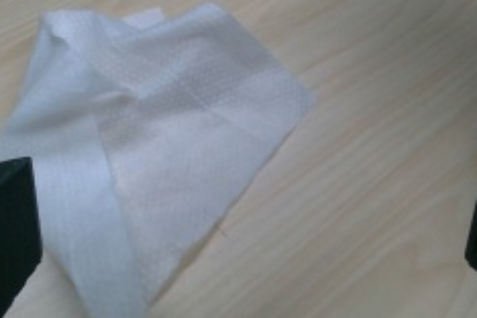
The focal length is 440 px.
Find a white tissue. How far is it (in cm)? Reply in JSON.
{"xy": [162, 107], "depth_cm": 24.3}
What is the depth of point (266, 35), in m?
0.29
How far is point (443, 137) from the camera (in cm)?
25.0
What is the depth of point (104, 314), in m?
0.16
